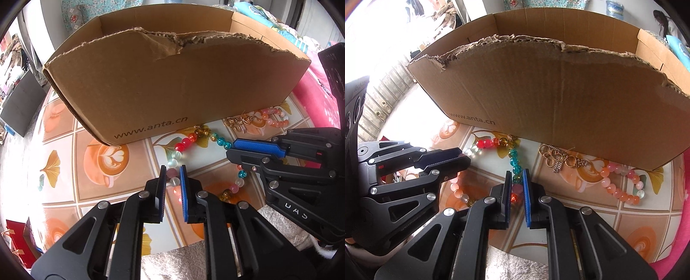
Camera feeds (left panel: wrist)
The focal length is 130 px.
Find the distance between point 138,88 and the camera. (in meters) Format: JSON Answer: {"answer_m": 0.090}
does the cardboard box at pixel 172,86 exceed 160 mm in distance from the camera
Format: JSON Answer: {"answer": false}
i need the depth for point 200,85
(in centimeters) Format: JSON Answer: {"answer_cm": 10.3}
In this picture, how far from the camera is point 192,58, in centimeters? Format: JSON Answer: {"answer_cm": 7.9}
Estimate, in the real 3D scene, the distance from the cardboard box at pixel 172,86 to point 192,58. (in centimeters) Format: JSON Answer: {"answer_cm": 2.7}
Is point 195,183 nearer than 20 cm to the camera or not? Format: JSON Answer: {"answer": true}
